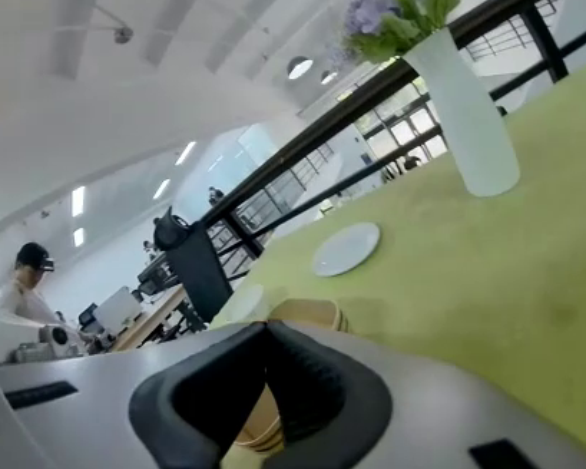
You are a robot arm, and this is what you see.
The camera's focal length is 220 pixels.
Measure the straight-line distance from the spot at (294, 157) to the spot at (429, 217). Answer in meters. 0.530m
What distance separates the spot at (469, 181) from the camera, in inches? 11.5in
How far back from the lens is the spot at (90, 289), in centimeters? 330.4cm
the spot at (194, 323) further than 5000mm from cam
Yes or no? no
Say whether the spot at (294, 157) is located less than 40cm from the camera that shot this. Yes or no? no
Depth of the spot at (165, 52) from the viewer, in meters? 2.416m
